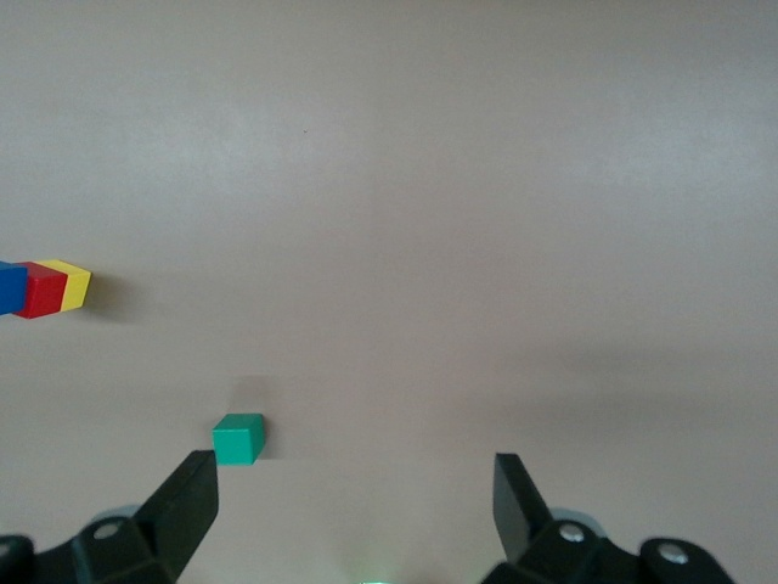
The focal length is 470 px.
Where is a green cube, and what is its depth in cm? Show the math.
Location: (238, 434)
Opposite edges: (213, 439), (264, 439)
Size in the image = 264 - 213 = 51 px
Physical size ≈ 6.4 cm
Distance from the camera = focal length · physical size / size in the image = 470 · 6.4 / 51 = 59.0 cm
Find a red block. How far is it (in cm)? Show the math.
Location: (46, 282)
Opposite edges: (39, 315), (43, 266)
Size in the image = √((43 - 39)² + (315 - 266)²) = 49 px
Physical size ≈ 5.7 cm
Distance from the camera = focal length · physical size / size in the image = 470 · 5.7 / 49 = 54.7 cm
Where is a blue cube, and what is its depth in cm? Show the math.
Location: (12, 274)
Opposite edges: (13, 264), (13, 312)
Size in the image = 312 - 264 = 48 px
Physical size ≈ 5.2 cm
Distance from the camera = focal length · physical size / size in the image = 470 · 5.2 / 48 = 50.9 cm
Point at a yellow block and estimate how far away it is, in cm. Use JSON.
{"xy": [77, 285], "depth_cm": 58.5}
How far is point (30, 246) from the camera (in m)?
0.605
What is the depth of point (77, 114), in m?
0.579
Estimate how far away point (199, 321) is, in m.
0.615
